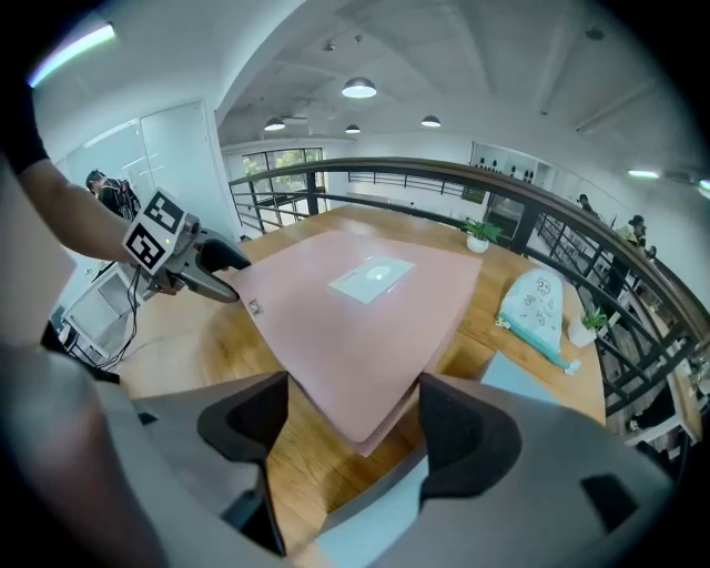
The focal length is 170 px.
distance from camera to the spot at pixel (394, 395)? 8.0 cm
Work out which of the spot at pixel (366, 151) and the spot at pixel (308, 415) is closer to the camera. the spot at pixel (308, 415)
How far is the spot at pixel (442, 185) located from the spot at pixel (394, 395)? 702.4 cm
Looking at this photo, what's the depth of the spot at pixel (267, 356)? 21.3 cm
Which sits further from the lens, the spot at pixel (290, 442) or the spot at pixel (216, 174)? the spot at pixel (216, 174)
